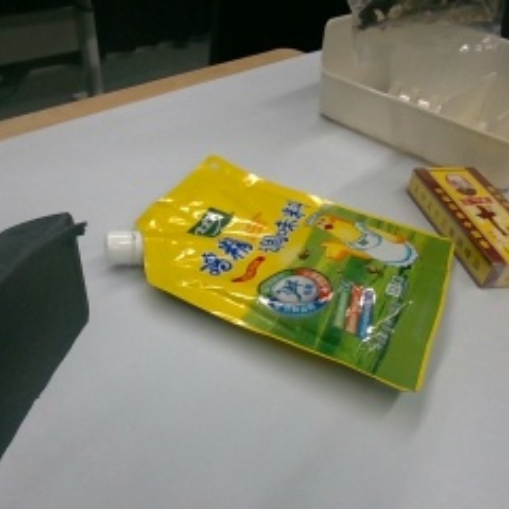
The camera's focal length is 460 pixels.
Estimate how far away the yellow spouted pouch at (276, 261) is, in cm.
29.4
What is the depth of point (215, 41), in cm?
152.8
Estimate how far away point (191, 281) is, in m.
0.266
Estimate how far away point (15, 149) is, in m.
0.380
